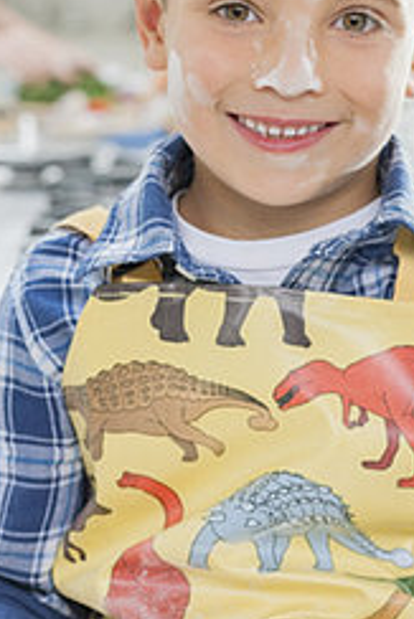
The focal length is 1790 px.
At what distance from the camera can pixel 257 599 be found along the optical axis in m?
0.97

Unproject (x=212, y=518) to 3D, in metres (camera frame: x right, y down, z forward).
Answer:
(0.00, 0.12, 0.99)

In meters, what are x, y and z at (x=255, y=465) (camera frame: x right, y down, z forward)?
(0.03, 0.09, 0.98)

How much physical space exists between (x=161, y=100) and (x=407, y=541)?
7.14 feet

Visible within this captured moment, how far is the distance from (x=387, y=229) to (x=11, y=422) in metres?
0.24

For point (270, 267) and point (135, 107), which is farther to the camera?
point (135, 107)

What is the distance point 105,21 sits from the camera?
4.86 meters

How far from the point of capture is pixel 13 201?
2.14 metres

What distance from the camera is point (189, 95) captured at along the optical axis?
103 centimetres

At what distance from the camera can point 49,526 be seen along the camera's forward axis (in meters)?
1.04

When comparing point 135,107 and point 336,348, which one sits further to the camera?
point 135,107

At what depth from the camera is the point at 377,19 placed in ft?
3.27

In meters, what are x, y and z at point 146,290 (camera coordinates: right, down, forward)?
(-0.03, -0.01, 1.03)

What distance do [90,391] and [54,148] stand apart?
66.7 inches

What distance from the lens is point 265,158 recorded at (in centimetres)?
101

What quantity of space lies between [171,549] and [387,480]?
0.41ft

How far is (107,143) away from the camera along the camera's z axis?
2.56 meters

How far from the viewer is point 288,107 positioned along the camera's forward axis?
997 millimetres

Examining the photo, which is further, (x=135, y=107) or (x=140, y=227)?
(x=135, y=107)

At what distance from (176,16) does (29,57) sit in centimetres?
214

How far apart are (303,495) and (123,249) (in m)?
0.18
